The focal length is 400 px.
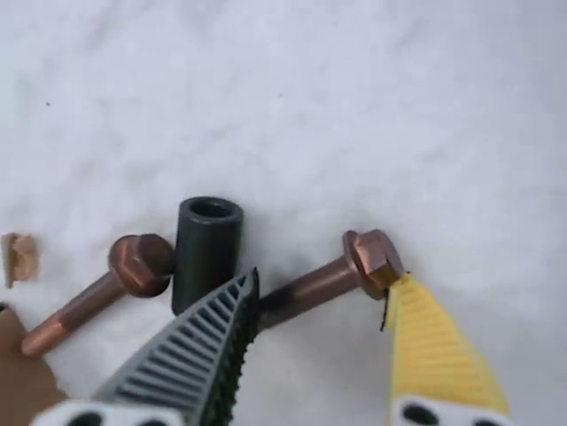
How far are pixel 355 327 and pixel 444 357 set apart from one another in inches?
2.08

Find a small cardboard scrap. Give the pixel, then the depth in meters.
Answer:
(18, 256), 0.150 meters

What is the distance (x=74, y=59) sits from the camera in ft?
0.42

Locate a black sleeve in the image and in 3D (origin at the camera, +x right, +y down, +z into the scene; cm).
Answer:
[206,248], at (-2.3, 1.0, 11.8)

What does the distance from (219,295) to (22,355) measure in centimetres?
10.6

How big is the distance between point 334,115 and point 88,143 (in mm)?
82

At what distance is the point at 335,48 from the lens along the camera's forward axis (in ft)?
0.38

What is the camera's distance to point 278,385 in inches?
6.08

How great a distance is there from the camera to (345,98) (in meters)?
0.12

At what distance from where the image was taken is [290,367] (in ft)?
0.50

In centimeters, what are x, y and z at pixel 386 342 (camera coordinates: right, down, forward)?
(3.6, 4.5, 14.2)

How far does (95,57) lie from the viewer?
0.413ft

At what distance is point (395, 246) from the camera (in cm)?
13.1

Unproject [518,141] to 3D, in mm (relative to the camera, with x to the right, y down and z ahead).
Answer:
(67, -21, 115)

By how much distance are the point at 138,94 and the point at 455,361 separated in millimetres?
117

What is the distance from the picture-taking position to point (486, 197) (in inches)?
4.77
